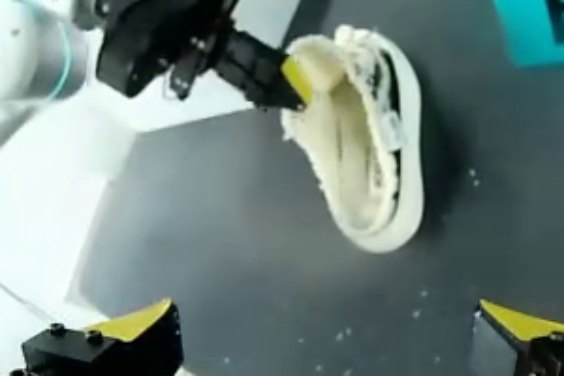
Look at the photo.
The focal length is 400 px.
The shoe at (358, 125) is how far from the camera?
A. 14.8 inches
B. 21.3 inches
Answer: A
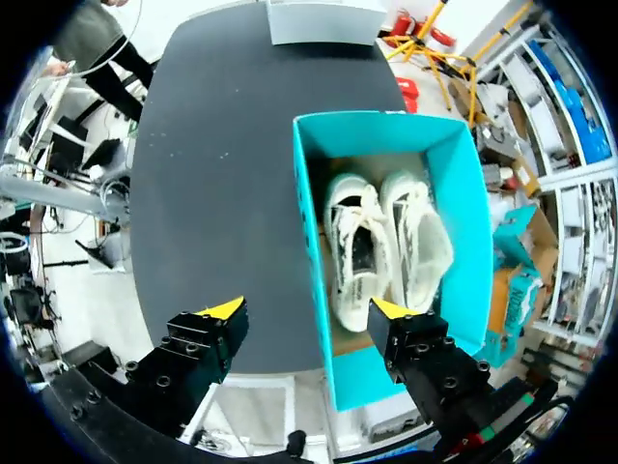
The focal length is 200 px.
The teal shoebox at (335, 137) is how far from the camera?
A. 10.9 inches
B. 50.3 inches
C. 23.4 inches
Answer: A
